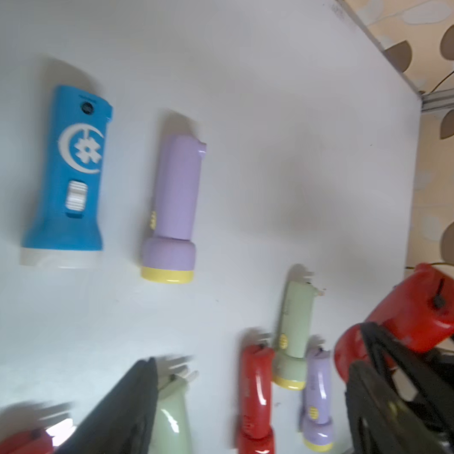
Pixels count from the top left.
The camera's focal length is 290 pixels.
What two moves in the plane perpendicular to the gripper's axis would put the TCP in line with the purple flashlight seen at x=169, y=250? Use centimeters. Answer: You'd move 7 cm left and 4 cm down.
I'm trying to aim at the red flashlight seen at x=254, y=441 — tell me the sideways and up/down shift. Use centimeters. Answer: Just 0 cm right and 27 cm down.
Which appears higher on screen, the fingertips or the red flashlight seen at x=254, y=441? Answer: The fingertips are higher in the photo.
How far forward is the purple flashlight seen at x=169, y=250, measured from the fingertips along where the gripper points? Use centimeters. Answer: 14 cm forward.
